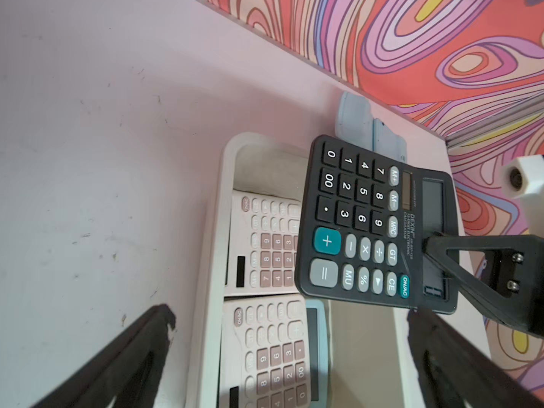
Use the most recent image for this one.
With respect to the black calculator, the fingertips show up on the left side of the frame.
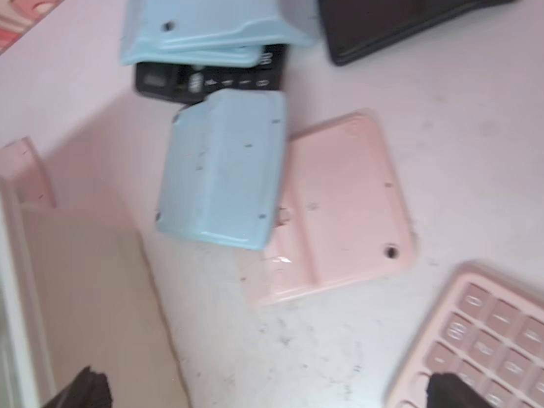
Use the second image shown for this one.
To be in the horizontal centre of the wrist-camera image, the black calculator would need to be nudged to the right.
